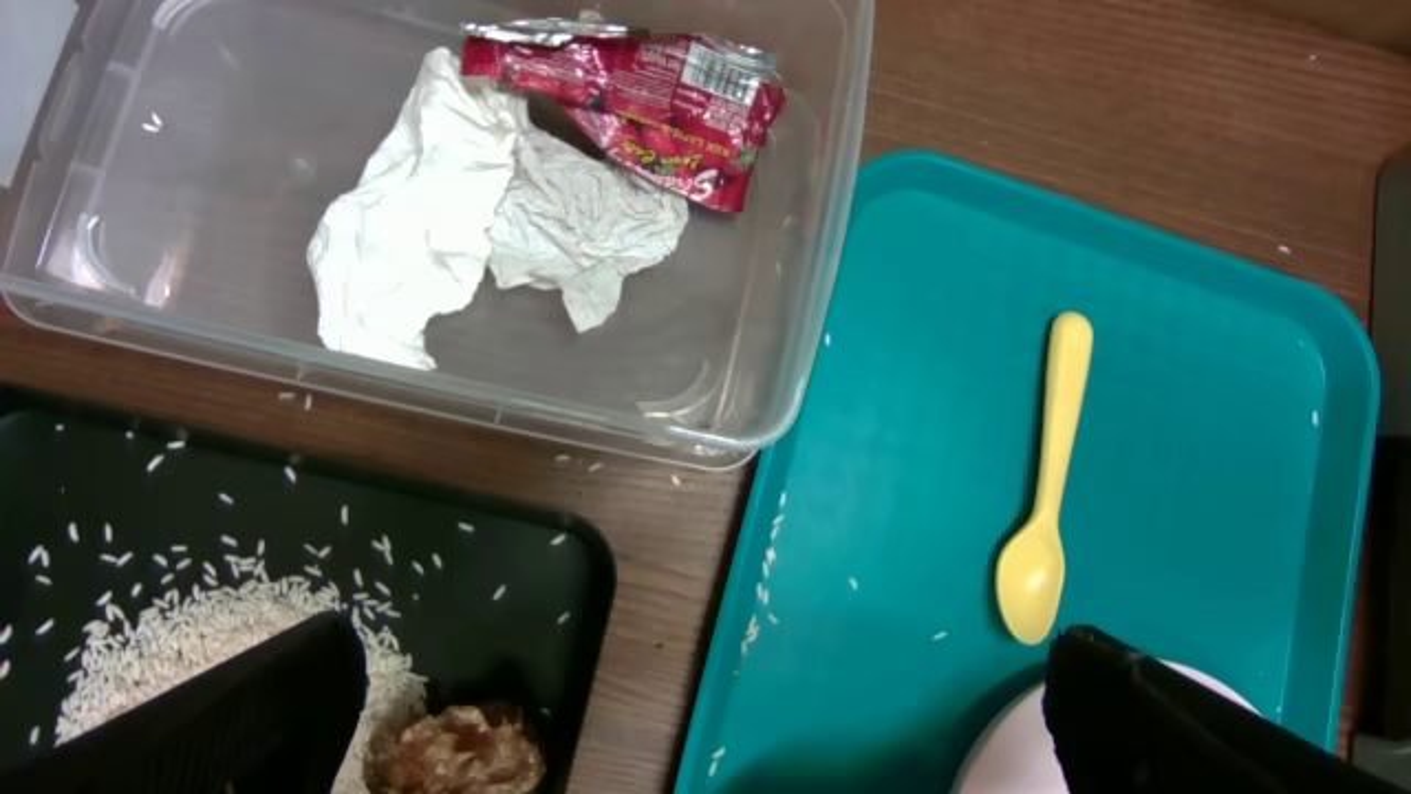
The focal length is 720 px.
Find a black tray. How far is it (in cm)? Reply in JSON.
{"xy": [492, 649], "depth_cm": 30.2}
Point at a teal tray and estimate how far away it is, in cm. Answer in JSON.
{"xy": [1222, 455], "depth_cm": 36.5}
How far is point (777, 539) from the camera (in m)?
0.326
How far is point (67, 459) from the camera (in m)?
0.288
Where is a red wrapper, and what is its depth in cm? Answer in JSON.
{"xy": [673, 98], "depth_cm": 31.6}
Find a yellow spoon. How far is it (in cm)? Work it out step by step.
Pixel: (1030, 559)
Edge pixels: (1021, 640), (1068, 312)
Size in pixels = sqrt((1068 - 1021)^2 + (640 - 312)^2) = 331 px
Actual size ≈ 15.9 cm
Depth = focal length * actual size / size in pixels = 720 * 15.9 / 331 = 34.6 cm
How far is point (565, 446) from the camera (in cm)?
32.1
